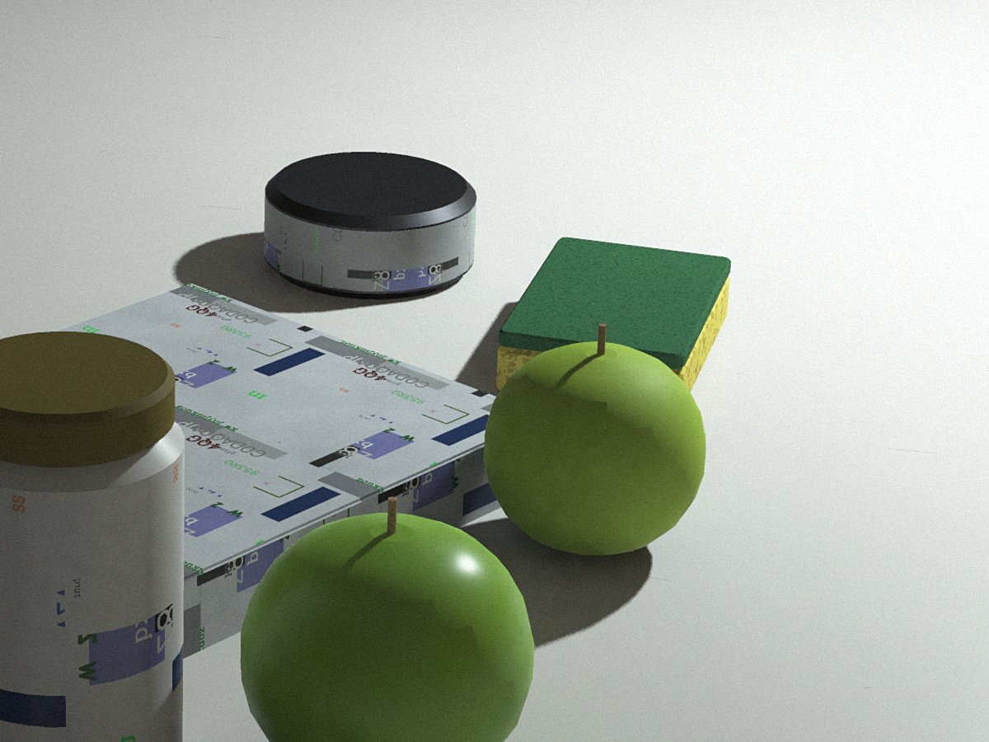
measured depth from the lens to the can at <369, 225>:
48 inches
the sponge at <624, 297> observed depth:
46 inches
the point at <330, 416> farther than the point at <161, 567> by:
9 inches
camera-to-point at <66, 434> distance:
31 inches
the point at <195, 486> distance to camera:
39 inches
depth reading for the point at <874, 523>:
42 inches
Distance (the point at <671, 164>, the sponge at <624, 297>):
9 inches
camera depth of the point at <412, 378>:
43 inches
